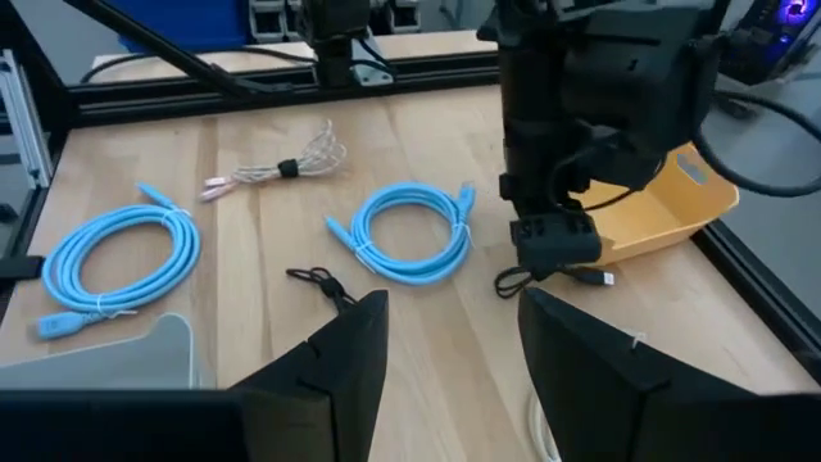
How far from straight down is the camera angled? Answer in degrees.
~39 deg
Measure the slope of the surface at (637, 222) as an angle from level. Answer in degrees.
~1 deg
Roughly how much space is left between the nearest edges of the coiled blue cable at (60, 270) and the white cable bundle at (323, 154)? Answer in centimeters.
~3.1 cm
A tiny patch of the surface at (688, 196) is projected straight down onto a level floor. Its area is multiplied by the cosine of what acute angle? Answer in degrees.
~78 deg
